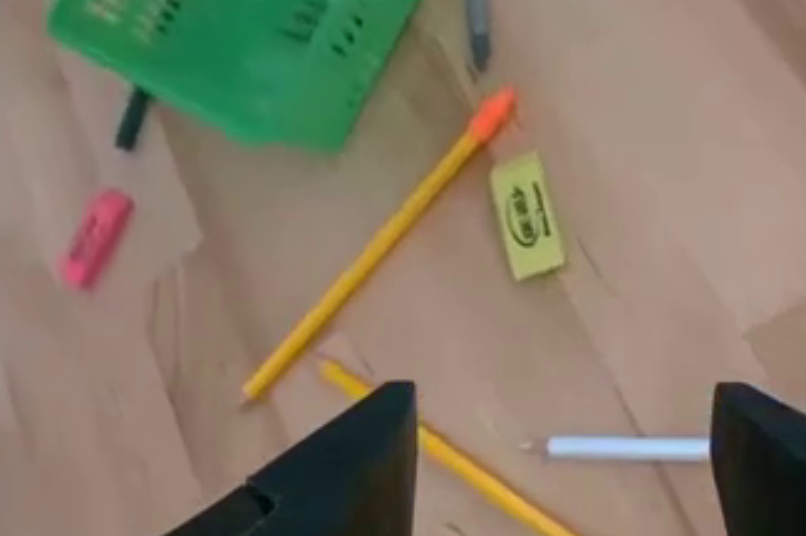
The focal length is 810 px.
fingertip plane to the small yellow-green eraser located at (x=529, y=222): 20 cm
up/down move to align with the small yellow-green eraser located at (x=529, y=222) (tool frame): Down by 3 cm
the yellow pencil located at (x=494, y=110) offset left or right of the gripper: Left by 1 cm
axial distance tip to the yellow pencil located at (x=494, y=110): 23 cm
